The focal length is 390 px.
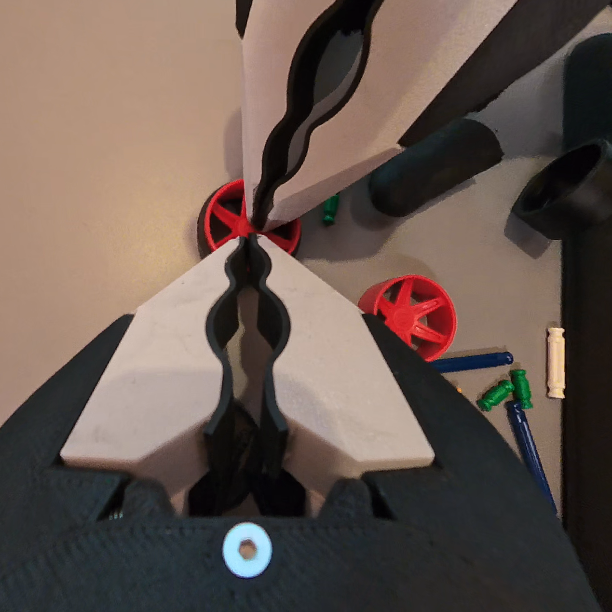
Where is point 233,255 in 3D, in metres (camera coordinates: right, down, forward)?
(-0.023, -0.016, 0.116)

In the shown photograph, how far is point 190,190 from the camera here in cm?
16.7

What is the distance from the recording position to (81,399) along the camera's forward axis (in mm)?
69

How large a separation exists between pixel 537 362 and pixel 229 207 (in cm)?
16.7

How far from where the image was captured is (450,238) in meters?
0.203

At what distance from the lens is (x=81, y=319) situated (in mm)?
150

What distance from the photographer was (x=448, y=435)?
7.3 centimetres

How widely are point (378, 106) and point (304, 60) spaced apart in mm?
28

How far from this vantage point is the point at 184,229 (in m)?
0.165

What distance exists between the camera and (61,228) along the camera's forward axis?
0.150m

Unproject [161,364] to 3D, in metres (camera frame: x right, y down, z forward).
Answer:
(-0.031, 0.012, 0.078)

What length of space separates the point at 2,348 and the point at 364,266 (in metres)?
0.160

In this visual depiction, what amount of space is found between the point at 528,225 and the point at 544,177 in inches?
0.97

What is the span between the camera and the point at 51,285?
147mm

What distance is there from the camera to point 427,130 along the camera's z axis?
10.4 cm

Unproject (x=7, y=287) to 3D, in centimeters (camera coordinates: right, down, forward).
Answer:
(-12.3, -0.8, 14.2)

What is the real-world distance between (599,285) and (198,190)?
0.638ft
